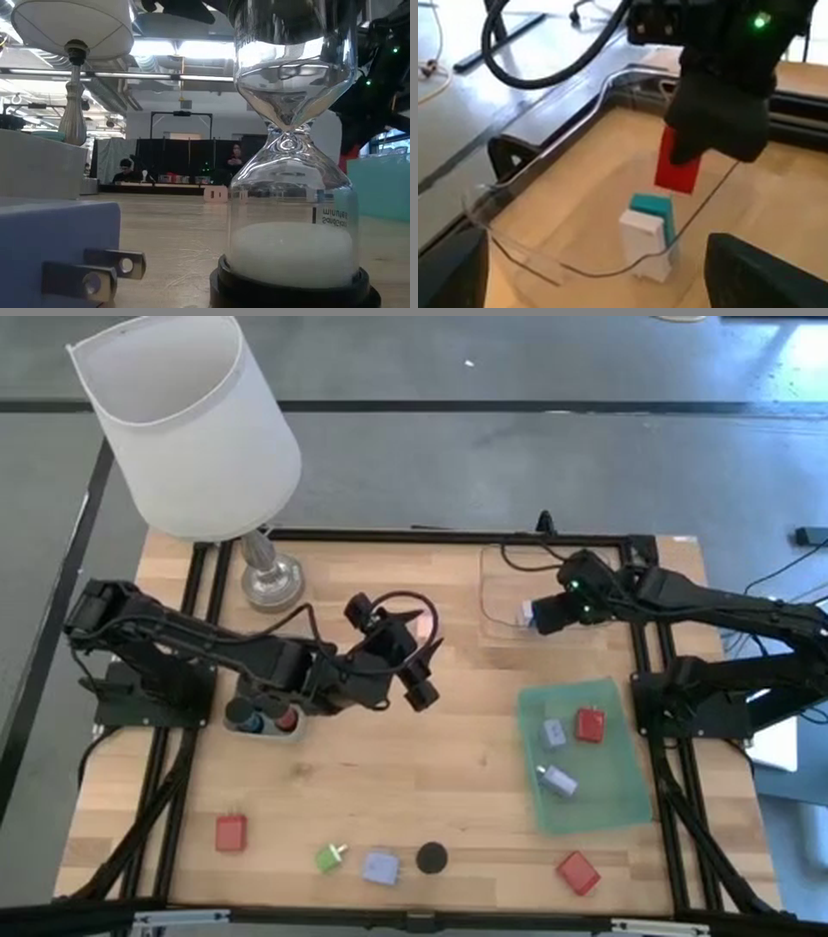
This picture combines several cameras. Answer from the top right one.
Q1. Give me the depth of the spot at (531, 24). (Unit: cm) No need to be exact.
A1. 331 cm

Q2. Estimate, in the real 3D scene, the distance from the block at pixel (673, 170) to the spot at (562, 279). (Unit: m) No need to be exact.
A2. 0.14 m

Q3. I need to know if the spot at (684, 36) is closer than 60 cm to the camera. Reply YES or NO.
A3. YES

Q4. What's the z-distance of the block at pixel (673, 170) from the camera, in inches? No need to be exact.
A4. 17 in

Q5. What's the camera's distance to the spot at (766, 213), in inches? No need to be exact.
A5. 20 in

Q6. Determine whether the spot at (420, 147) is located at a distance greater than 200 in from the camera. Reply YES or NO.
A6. NO

